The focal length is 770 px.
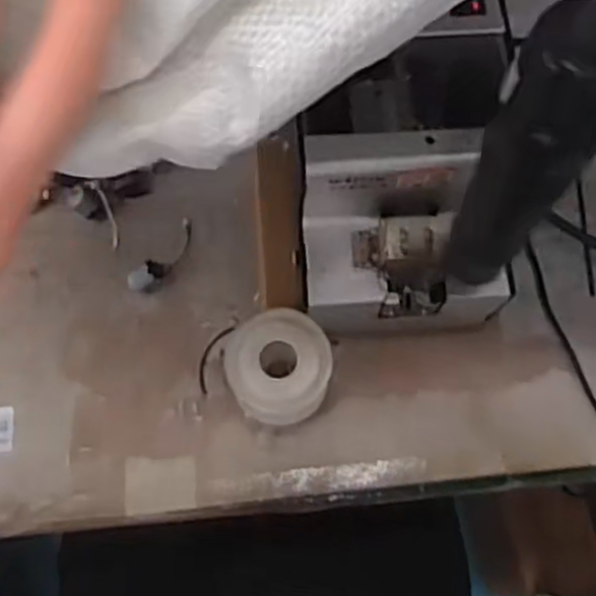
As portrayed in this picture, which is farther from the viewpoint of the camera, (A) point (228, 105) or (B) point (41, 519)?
(B) point (41, 519)

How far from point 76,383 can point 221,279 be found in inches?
4.84

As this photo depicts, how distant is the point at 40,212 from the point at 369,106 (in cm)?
25.7

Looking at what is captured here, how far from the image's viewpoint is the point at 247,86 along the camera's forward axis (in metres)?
0.219

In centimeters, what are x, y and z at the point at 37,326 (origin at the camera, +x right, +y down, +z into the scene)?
(-18.5, 2.0, 53.7)

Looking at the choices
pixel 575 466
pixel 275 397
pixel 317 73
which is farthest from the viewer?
pixel 575 466

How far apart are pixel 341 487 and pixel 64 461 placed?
180 mm

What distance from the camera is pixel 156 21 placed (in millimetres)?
212

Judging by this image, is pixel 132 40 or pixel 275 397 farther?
pixel 275 397

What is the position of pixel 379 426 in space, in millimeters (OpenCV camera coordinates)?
(53, 84, 519)

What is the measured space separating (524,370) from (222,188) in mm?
249

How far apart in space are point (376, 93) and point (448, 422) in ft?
0.720

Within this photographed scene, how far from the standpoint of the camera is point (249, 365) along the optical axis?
0.463m

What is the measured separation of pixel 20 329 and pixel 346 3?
0.404 m

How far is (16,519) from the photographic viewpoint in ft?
1.613

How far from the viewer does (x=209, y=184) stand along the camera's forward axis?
56.9 cm

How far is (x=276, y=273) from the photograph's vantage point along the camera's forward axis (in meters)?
0.533

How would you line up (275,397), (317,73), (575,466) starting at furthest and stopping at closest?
(575,466) > (275,397) > (317,73)

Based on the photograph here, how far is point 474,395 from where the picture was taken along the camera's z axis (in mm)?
527

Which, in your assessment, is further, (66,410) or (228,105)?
(66,410)

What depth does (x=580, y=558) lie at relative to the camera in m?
0.978

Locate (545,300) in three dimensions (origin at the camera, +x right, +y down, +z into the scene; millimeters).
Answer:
(171, 1, 542)

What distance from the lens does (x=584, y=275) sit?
55.3 cm
